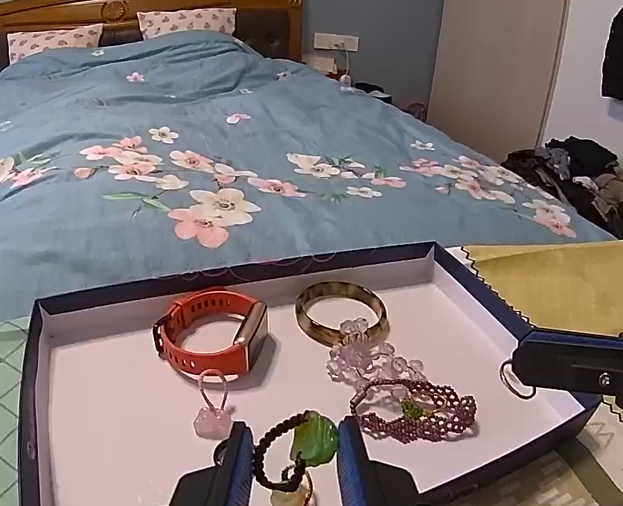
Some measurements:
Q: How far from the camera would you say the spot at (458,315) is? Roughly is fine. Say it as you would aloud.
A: thirteen inches
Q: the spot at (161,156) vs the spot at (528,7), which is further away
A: the spot at (528,7)
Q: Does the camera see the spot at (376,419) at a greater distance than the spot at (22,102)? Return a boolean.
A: false
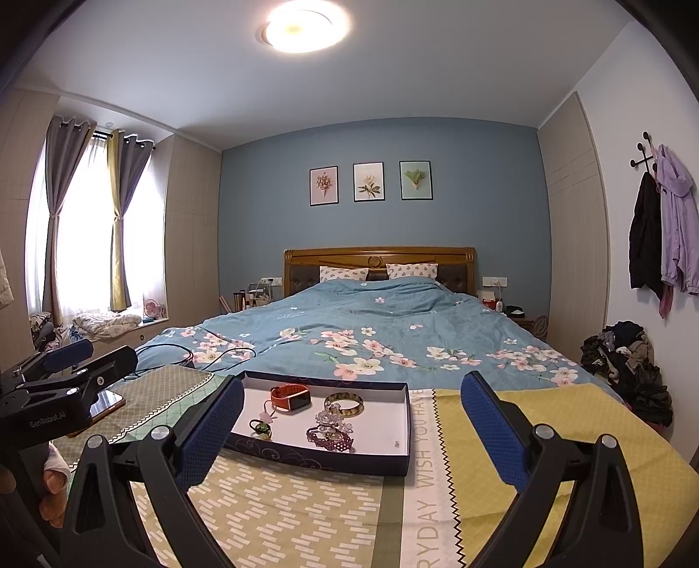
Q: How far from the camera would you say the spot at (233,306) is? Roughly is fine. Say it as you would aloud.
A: one hundred sixteen inches
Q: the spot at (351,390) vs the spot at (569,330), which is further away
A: the spot at (569,330)
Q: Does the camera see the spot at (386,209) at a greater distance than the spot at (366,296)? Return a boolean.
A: true
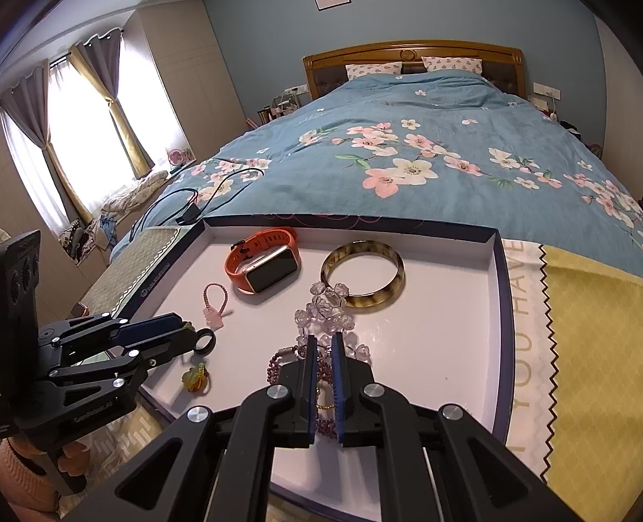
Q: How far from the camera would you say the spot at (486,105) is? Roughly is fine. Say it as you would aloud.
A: thirty-nine inches
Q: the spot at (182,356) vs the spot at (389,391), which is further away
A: the spot at (182,356)
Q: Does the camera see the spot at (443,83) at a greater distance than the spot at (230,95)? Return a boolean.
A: false
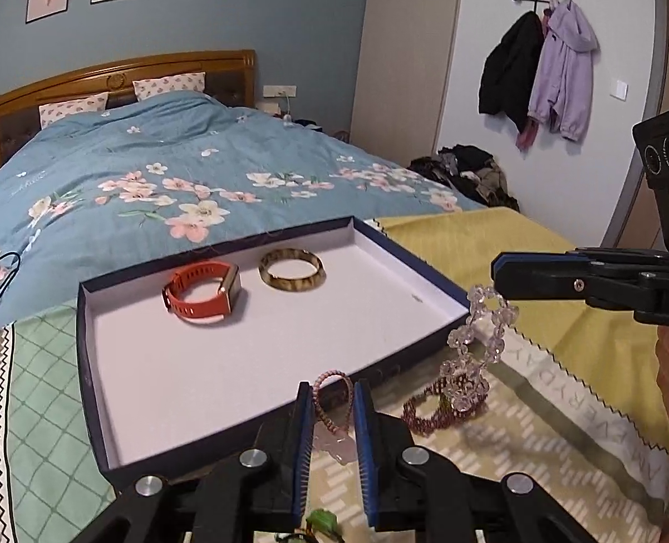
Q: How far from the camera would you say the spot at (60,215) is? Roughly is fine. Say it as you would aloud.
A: twenty inches
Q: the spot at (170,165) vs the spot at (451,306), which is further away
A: the spot at (170,165)
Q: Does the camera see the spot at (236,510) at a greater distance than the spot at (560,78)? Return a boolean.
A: false
